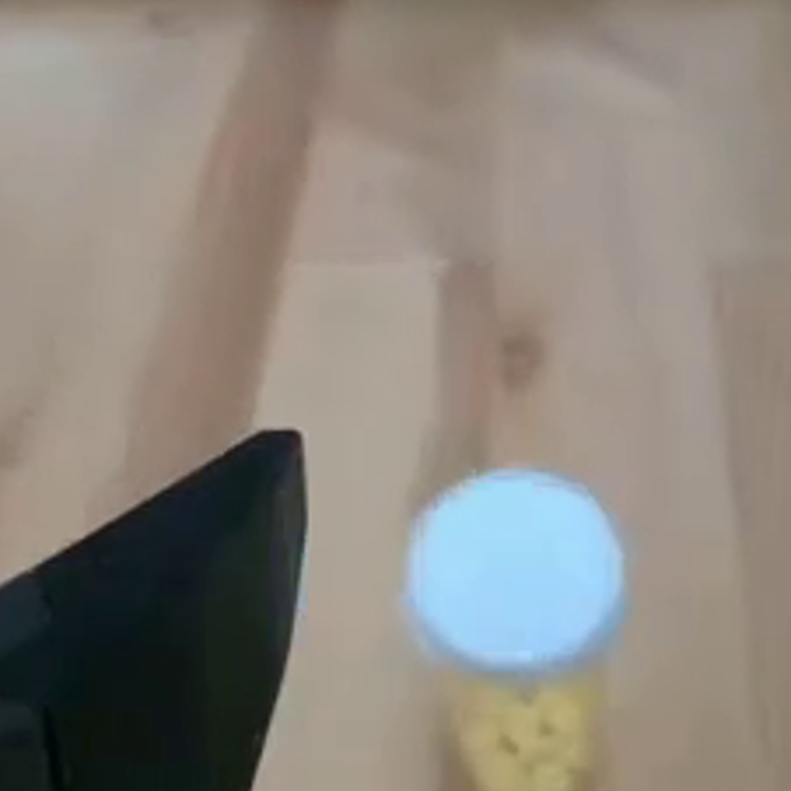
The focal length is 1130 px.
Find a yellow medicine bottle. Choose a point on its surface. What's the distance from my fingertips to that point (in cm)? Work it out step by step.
Where the fingertips would meet: at (591, 470), depth ~ 10.9 cm
Yellow medicine bottle: at (519, 551), depth ~ 13.6 cm
Forward = object depth - fingertip depth = 13.6 - 10.9 = 2.7 cm
Right of the fingertips ~ -0.6 cm
Down from the fingertips ~ 1.4 cm
Distance = sqrt(forward**2 + right**2 + down**2) = sqrt(2.7**2 + (-0.6)**2 + 1.4**2) = 3.1 cm
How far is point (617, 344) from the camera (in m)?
0.234
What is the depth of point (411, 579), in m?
0.137
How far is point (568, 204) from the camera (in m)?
0.263
